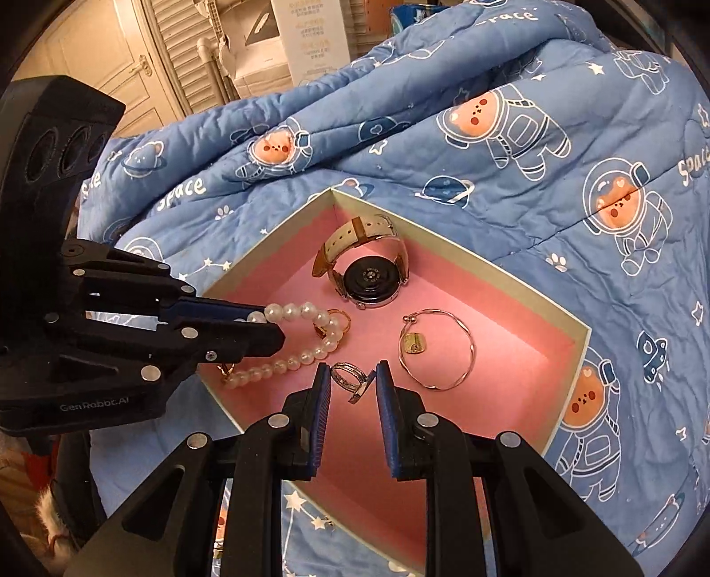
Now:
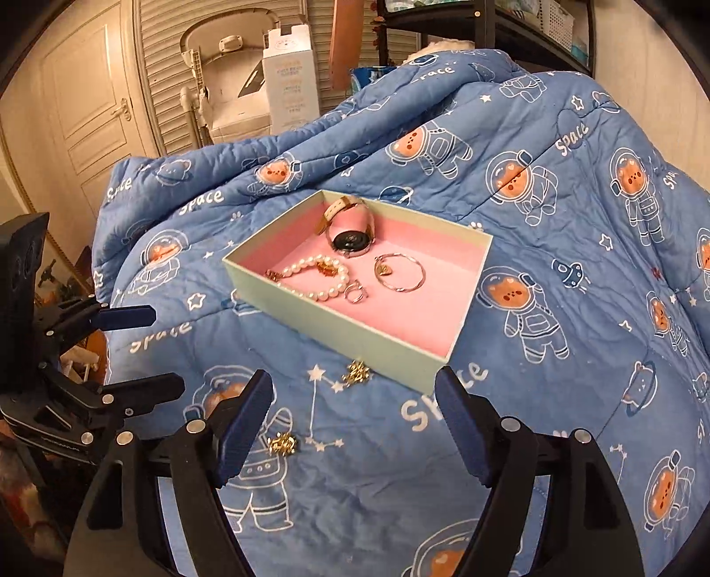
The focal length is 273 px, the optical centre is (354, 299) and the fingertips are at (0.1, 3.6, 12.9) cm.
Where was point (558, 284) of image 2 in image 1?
[637, 374]
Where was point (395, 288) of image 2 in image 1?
[424, 382]
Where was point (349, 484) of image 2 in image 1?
out of view
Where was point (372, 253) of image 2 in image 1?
[400, 302]
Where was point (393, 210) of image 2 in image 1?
[441, 243]
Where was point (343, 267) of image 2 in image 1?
[346, 333]
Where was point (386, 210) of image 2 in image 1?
[429, 241]
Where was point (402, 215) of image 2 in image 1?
[454, 254]
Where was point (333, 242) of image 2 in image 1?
[343, 279]
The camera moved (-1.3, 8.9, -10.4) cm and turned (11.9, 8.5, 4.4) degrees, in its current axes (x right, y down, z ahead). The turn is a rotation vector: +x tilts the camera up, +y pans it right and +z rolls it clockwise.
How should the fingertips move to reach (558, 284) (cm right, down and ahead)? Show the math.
In image 1: (637, 374)
Lens distortion: too large to triangulate
Estimated depth ≈ 24.3 cm
Right of the camera ≈ 22.7 cm
Down from the camera ≈ -1.7 cm
Offset = (right, down, depth) − fingertips = (22.7, -1.7, 24.3) − (0.1, 3.6, 12.9) = (22.6, -5.3, 11.4) cm
Between the fingers? no
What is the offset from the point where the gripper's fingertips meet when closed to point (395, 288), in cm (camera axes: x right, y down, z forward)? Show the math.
In image 1: (424, 382)
Lens distortion: small
Corrected for the turn = (424, 382) rotated by (-11.9, -8.5, -4.4) degrees = (395, 441)
Shift in y = 441 − 288 = 153 px
Pixels from centre = 441 − 299 = 142 px
Depth = (focal length × move down − pixels from centre × move ahead) ÷ shift = (273 × 8.9 − 142 × (-10.4)) ÷ 153 = (2429.7 − (-1476.8)) ÷ 153 = 3906.5 ÷ 153 = 25.5 cm
Right of the camera = (x − centre x) × depth ÷ focal length = (395 − 354) × 25.5 ÷ 273 = 3.8 cm
Down from the camera = (y − centre y) × depth ÷ focal length = (288 − 299) × 25.5 ÷ 273 = -1.0 cm
Offset = (right, down, depth) − fingertips = (3.8, -1.0, 25.5) − (0.1, 3.6, 12.9) = (3.7, -4.6, 12.6) cm
Between the fingers? no
